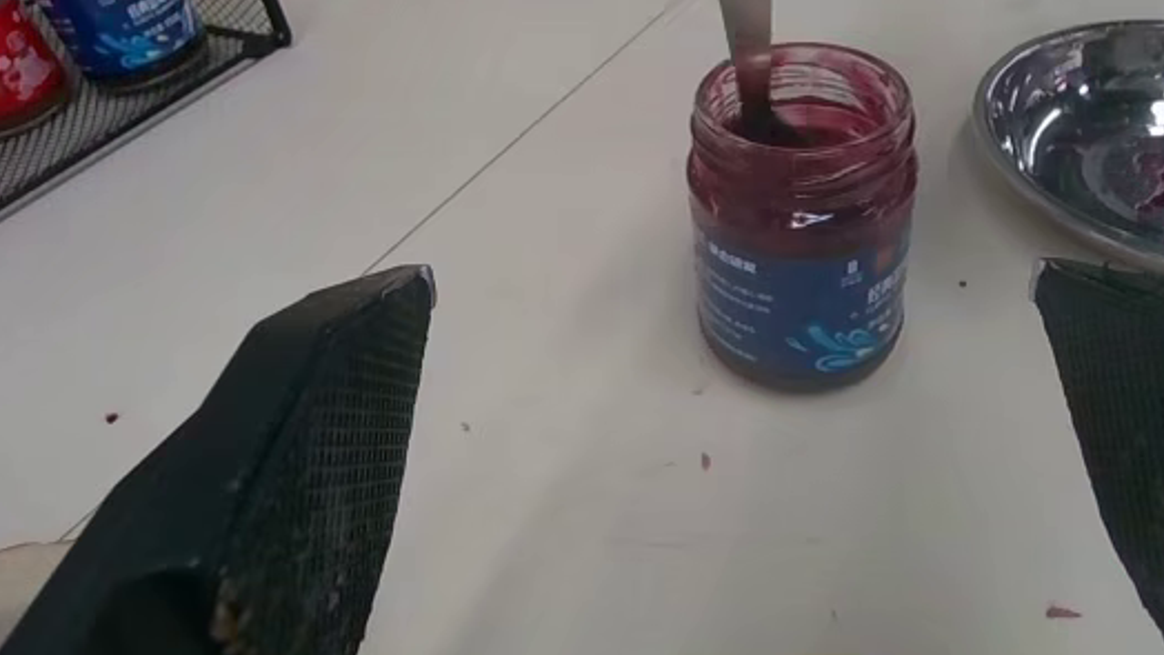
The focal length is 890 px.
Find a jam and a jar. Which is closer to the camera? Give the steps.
Jam: pixel (9, 81), depth ≈ 37.6 cm
Jar: pixel (800, 220), depth ≈ 19.7 cm
Comparison: 19.7 < 37.6
Answer: jar
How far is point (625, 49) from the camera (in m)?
0.40
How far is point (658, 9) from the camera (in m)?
0.43
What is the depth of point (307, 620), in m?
0.07
